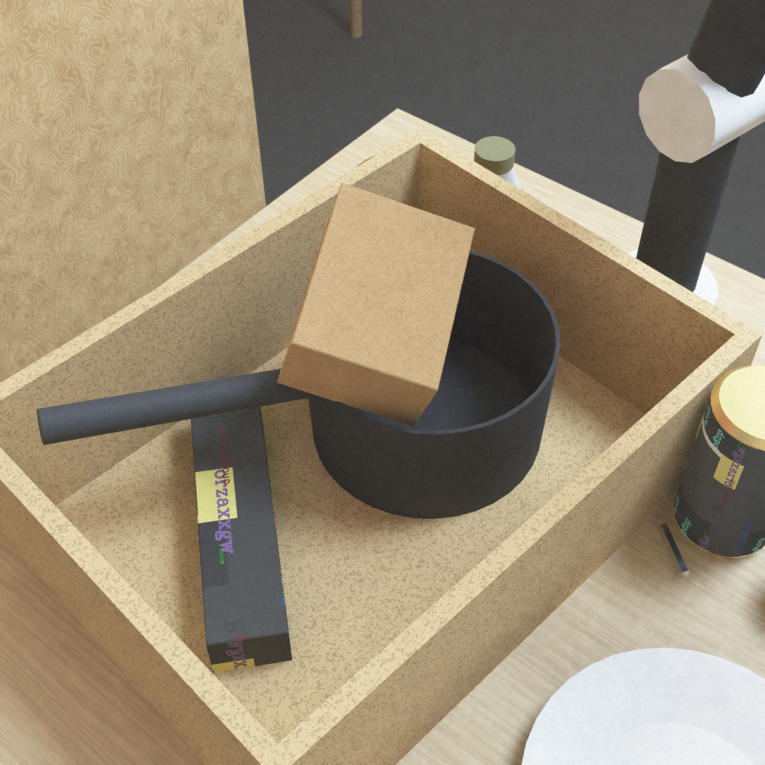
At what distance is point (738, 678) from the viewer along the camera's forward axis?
25.12 inches

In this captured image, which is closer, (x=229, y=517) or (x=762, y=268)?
(x=229, y=517)

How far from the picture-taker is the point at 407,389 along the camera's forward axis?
64.0cm

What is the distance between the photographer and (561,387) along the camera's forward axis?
2.643ft

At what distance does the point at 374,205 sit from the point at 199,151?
0.55m

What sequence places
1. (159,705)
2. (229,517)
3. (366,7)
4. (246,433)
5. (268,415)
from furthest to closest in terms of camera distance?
(366,7), (268,415), (246,433), (229,517), (159,705)

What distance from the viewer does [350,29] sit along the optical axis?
8.057 ft

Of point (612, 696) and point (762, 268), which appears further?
point (762, 268)

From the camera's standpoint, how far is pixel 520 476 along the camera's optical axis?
2.436 ft

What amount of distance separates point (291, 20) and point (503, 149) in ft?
6.11

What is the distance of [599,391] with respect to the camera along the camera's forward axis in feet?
2.63

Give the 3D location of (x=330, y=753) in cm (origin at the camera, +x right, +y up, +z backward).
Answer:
(-2.6, -18.2, -53.2)

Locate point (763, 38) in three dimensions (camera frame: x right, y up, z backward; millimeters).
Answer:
(225, 203, -641)

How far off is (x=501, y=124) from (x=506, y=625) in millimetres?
1762

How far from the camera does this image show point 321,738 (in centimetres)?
51.1

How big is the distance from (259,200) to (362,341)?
2.315ft

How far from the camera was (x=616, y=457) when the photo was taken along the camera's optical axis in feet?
2.02

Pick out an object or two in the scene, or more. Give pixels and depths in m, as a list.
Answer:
- box (238,543): 0.676 m
